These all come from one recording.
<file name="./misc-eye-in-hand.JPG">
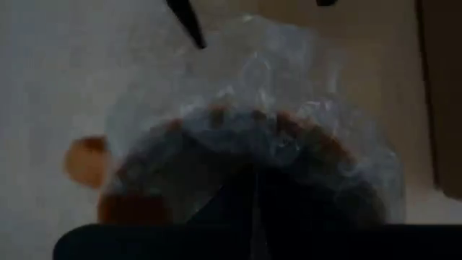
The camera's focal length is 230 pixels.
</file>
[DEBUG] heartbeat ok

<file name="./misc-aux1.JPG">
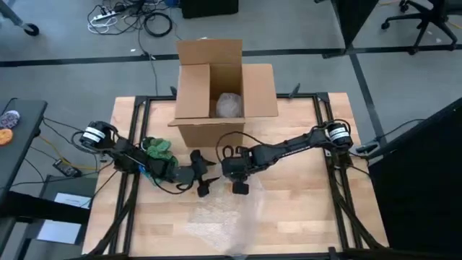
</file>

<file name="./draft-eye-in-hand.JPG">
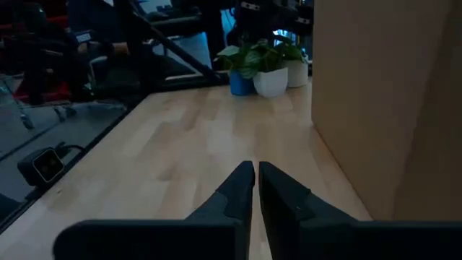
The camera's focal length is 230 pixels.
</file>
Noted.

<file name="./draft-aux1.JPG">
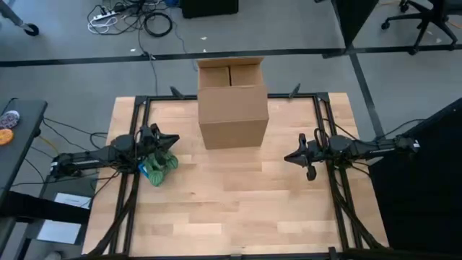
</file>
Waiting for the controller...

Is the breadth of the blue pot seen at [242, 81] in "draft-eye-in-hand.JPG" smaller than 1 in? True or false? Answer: false
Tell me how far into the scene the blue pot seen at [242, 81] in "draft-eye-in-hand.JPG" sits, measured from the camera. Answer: Approximately 24.2 in.
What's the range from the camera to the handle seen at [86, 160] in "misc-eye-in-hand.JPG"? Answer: About 6.3 in from the camera.
